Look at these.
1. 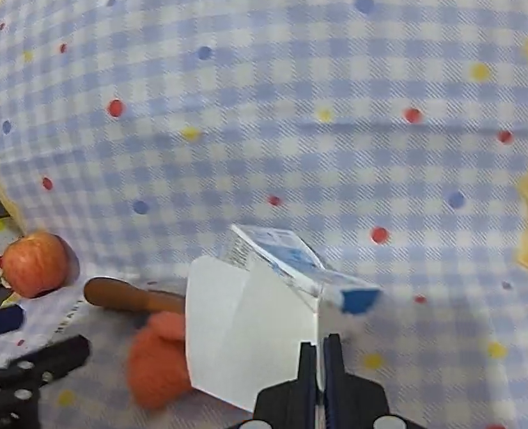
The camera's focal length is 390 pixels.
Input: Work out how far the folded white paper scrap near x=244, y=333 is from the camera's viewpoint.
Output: 12.6 centimetres
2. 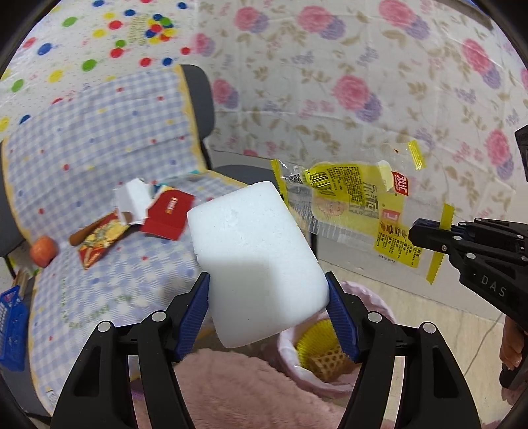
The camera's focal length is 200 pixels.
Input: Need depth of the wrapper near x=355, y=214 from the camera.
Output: 20.0 centimetres
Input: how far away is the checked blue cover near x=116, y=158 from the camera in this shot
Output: 38.0 centimetres
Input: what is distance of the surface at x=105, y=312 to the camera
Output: 18.3 centimetres
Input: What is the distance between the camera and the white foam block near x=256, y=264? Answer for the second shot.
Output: 11.3 centimetres
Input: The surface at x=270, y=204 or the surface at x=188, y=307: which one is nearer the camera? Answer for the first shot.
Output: the surface at x=188, y=307
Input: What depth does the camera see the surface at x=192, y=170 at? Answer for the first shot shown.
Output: 34.3 centimetres
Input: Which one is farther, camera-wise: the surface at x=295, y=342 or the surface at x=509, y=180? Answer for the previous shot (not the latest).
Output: the surface at x=509, y=180
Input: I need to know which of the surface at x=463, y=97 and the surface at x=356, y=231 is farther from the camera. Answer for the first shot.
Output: the surface at x=356, y=231
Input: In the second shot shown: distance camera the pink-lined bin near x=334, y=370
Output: 39.4 centimetres
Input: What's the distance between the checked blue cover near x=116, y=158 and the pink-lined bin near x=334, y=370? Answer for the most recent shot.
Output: 75.3 centimetres
